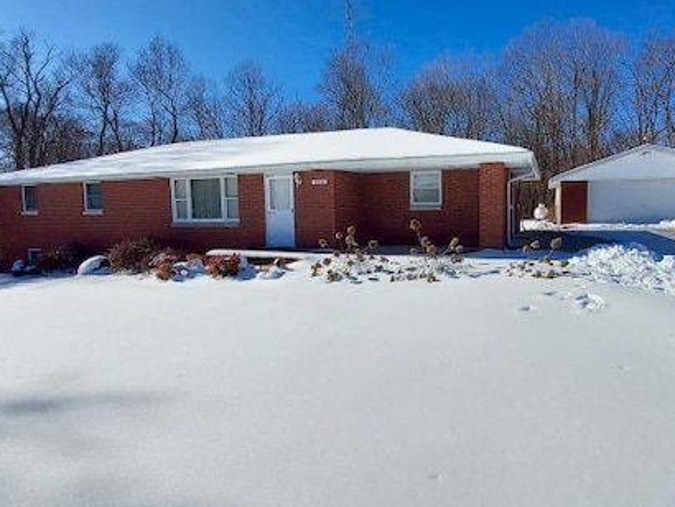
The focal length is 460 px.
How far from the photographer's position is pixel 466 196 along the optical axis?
12442 mm

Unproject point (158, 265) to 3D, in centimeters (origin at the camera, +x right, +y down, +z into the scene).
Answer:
(-406, 27, 1118)

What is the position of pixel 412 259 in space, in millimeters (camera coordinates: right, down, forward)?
(1722, 126, 10303)

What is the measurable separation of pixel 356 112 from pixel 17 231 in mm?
19908

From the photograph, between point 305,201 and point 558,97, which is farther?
point 558,97

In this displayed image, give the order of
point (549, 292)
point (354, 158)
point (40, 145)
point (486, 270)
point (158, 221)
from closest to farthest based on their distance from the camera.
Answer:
point (549, 292), point (486, 270), point (354, 158), point (158, 221), point (40, 145)

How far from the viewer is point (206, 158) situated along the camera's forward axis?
14.8 m

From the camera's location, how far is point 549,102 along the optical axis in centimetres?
3163

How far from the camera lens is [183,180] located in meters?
14.4

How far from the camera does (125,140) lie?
34.6 metres

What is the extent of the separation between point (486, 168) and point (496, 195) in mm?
745

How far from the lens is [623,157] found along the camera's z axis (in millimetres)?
22466

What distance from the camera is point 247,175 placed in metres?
13.5

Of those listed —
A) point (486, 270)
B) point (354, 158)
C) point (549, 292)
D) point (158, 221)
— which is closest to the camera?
point (549, 292)

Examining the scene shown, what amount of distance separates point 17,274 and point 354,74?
2241cm

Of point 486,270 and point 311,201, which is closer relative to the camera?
point 486,270

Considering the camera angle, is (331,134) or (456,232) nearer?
(456,232)

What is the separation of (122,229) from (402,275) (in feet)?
33.8

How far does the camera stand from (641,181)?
22.5 metres

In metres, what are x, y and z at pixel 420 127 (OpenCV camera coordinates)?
(6.01, -8.98, 32.08)

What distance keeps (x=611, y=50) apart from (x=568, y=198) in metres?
15.8

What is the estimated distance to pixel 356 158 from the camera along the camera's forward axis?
11.9m

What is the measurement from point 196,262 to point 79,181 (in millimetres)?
6928
